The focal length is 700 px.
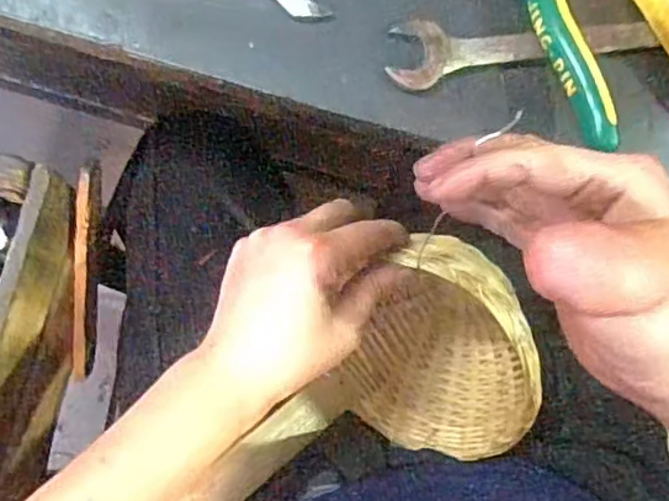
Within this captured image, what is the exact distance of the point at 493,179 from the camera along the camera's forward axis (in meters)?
0.27

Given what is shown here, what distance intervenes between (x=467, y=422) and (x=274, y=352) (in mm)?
175

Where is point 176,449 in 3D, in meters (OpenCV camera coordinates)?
(-0.071, 0.090, 0.314)

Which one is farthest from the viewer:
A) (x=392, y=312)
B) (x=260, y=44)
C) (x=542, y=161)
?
(x=392, y=312)

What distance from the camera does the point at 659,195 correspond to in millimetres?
260

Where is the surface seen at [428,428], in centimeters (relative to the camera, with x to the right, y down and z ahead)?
(6.1, 11.6, 45.5)

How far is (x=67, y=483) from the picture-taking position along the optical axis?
0.30m

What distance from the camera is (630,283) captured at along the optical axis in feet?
0.79

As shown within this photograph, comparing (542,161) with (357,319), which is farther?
(357,319)

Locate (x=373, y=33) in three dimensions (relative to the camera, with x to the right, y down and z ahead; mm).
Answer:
(21, -114, 369)

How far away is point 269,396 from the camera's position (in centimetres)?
33.5

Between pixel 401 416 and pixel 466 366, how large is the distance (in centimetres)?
5.7

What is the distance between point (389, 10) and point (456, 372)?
0.24m

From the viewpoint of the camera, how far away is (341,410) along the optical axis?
0.45m

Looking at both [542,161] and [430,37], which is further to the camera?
[430,37]

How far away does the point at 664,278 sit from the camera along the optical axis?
242 mm

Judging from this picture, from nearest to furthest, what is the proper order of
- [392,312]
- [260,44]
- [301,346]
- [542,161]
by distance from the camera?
[542,161], [301,346], [260,44], [392,312]

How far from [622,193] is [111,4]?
27.3cm

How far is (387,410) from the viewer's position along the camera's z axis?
0.46m

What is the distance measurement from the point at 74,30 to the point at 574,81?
0.851 ft

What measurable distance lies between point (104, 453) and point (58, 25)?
0.732ft

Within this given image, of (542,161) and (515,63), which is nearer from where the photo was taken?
(542,161)

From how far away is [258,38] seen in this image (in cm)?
37.1
